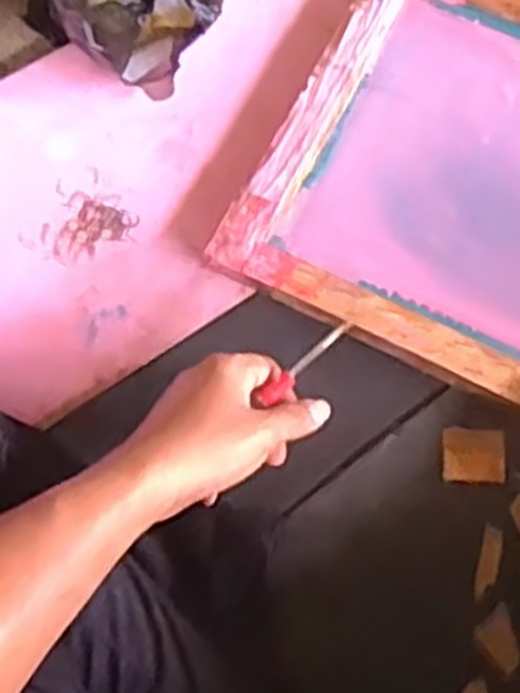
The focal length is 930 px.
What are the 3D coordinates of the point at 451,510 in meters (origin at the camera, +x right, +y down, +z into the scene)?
(0.137, 0.114, 0.676)

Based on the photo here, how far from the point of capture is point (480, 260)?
71.8 centimetres

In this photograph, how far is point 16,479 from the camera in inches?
22.08

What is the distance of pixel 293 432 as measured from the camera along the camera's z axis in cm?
59.6

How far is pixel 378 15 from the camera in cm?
73.7

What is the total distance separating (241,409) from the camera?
22.44 inches

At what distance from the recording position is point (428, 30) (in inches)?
30.01

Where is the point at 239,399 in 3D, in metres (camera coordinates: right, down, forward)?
(-0.011, 0.030, 0.577)

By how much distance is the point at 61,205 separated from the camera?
73.4 centimetres

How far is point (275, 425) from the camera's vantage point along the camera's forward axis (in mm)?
581

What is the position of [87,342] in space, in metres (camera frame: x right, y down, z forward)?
(-0.127, -0.006, 0.703)

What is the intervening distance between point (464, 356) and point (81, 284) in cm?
29.3

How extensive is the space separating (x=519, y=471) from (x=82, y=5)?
1.532ft

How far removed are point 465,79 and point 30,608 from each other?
52.6 cm

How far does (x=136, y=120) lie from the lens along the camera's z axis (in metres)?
0.759
